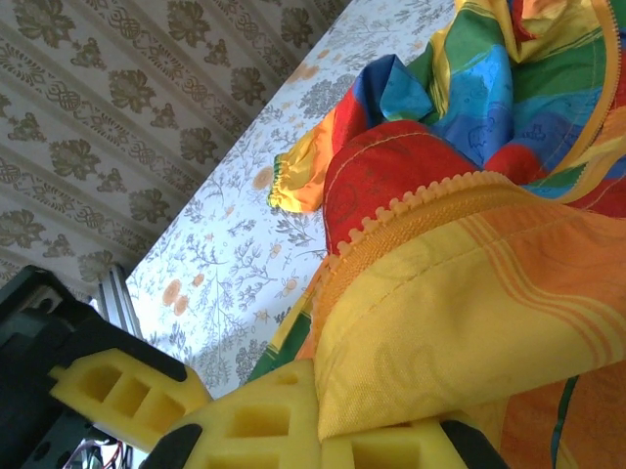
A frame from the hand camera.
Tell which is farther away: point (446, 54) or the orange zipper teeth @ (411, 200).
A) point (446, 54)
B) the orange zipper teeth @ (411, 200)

A

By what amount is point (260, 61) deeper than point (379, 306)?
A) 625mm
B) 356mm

A

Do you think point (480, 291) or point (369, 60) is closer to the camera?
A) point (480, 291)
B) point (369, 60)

A

